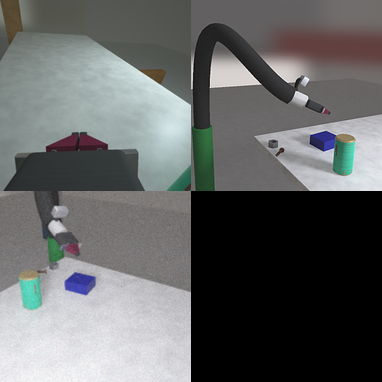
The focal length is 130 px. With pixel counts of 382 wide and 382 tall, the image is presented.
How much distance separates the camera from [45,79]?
0.55 meters

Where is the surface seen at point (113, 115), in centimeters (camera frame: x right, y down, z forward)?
(5.3, 6.2, 41.4)

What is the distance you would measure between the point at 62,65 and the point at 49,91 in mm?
259

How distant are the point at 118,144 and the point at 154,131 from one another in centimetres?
12.2

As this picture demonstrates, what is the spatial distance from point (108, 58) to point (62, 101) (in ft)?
1.90

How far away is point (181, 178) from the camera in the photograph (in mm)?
215

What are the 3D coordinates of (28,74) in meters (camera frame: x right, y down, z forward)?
(-0.291, -0.092, 0.565)

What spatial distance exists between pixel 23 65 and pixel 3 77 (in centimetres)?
14.1

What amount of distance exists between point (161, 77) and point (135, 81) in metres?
1.16

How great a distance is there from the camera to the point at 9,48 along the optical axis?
2.676 feet

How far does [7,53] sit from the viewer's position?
2.433 feet

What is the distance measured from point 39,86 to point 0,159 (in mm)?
288

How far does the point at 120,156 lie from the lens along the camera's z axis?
8.8cm

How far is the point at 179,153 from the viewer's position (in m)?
0.34

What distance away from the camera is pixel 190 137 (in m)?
0.39

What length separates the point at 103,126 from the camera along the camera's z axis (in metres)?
0.37

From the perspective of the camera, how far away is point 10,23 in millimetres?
1598

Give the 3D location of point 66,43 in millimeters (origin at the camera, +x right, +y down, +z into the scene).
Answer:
(-242, -443, 1125)
